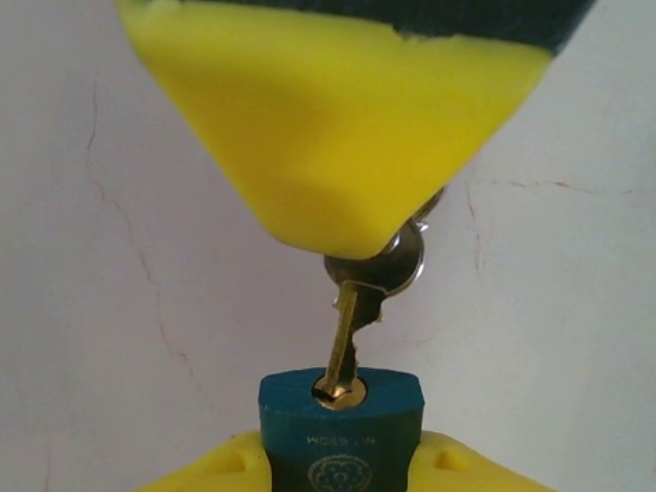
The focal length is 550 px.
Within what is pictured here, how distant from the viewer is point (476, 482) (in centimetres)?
7.3

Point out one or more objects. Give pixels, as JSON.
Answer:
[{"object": "small ring", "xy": [433, 203]}]

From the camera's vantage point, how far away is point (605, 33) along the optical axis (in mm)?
210

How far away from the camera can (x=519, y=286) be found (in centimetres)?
20.3

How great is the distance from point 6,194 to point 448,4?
1.327ft

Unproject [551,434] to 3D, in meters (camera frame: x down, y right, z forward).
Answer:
(0.066, 0.078, 0.186)

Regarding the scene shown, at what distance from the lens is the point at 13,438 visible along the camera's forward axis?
315 millimetres

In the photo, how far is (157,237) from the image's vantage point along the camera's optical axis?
0.977 feet

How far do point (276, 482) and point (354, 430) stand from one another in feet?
0.043

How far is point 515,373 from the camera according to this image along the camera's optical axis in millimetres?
197

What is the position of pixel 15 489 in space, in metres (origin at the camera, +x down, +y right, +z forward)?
(0.139, -0.178, 0.305)

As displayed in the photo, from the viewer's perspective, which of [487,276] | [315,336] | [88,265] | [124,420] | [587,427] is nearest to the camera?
[587,427]

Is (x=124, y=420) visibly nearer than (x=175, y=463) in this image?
No

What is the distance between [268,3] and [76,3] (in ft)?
1.351

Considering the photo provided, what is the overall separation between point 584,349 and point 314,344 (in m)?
0.108

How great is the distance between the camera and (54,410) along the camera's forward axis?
304 mm

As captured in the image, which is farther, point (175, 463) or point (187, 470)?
point (175, 463)

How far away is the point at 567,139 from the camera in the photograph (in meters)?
0.207
